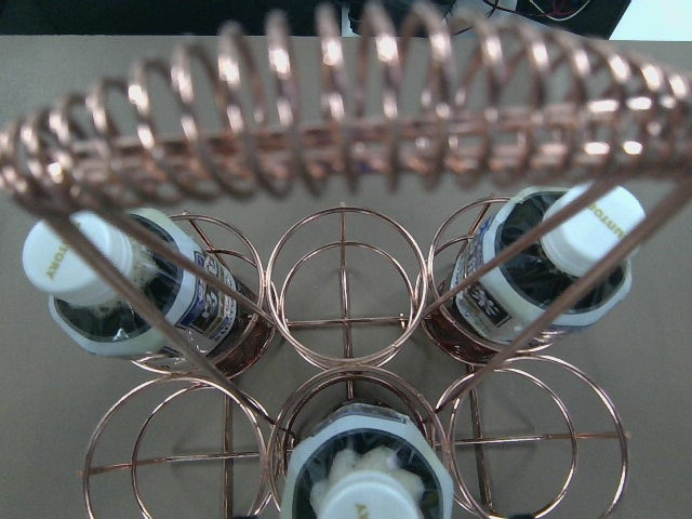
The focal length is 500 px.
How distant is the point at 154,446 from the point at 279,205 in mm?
198

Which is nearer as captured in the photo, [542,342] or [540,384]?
[542,342]

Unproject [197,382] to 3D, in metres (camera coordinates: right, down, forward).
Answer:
(-0.099, 0.079, 0.333)

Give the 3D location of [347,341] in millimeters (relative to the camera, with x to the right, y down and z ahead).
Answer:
(1, 58, 370)

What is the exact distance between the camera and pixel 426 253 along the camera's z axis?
394 millimetres

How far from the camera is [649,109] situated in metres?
0.099

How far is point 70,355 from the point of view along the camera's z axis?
366mm

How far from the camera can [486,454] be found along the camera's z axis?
0.346 m

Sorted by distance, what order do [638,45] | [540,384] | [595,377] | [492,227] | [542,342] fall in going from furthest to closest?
[638,45]
[595,377]
[540,384]
[542,342]
[492,227]

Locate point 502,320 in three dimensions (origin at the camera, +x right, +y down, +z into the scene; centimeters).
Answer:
(7.2, 2.7, 23.1)

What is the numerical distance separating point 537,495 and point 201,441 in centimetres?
23.1

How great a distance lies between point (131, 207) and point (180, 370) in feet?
0.677

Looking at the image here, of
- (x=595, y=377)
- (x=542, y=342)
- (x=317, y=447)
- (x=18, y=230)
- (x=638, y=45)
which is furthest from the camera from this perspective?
(x=638, y=45)

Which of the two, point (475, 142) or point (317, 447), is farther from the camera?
point (317, 447)

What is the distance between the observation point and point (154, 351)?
0.214 meters

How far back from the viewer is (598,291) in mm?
203

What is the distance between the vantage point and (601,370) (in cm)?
36.4

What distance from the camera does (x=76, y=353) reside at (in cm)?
36.6

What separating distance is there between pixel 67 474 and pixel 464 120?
0.364m

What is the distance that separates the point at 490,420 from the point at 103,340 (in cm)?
26.4

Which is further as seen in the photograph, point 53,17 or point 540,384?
point 53,17

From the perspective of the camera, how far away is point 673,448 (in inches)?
13.66
